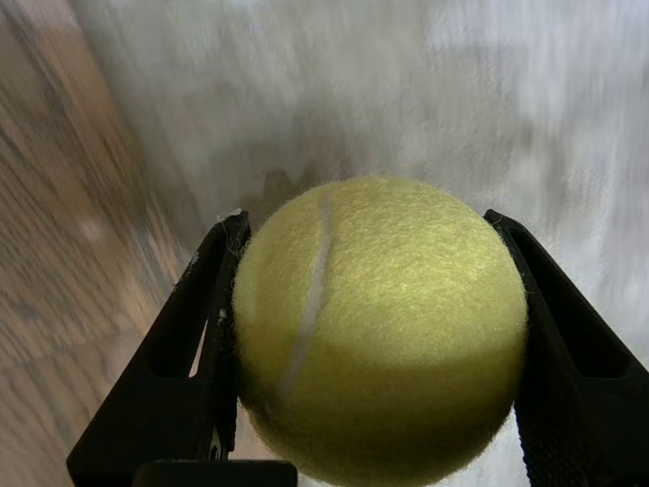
depth from camera for the pale carpet at pixel 590,125

Maybe 23.0 centimetres.

How far is the spot at 14,366 from me, looking through this camera?

21.8 centimetres from the camera.

Quick one: depth of the spot at 57,29?

Maybe 16.0 centimetres.

Camera-to-spot at 195,81 range?

Around 17.8 centimetres.

Which is nearer to us in this shot, the spot at 643,175 or the spot at 501,116?

Going with the spot at 501,116.

how far away is the spot at 18,415 from the camera in this shot

That's 23.1 centimetres.

Work out how far the spot at 150,260 is from the camera's viewpoint.

Looks like 20.9 centimetres.

Estimate how far the pale carpet at pixel 590,125 lies from the spot at 18,415 in the physical scene.

approx 30.8 centimetres

